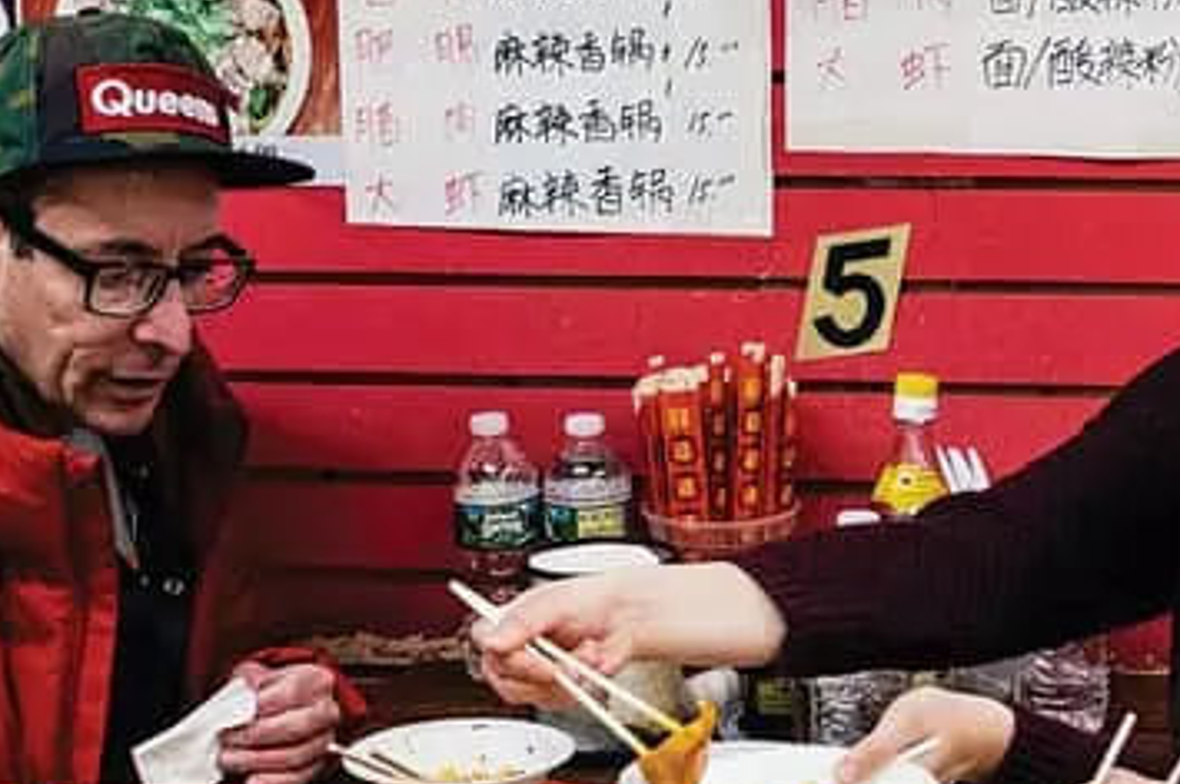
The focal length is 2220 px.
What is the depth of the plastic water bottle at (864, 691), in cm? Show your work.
Edges: (880, 513), (838, 746)
True size ≈ 27.4 cm
Apparent size = √((880 - 838)² + (746 - 513)²) = 237 px
Distance from the camera = focal length × true size / apparent size = 2220 × 27.4 / 237 = 256.7 cm
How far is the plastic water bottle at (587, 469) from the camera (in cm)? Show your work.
Edges: (587, 409), (587, 542)
True size ≈ 17.0 cm
Apparent size = 542 - 409 = 133 px
Distance from the camera = focal length × true size / apparent size = 2220 × 17.0 / 133 = 283.8 cm
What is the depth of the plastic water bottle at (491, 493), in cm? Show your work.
Edges: (495, 409), (495, 600)
True size ≈ 25.0 cm
Apparent size = 600 - 409 = 191 px
Distance from the camera = focal length × true size / apparent size = 2220 × 25.0 / 191 = 290.6 cm
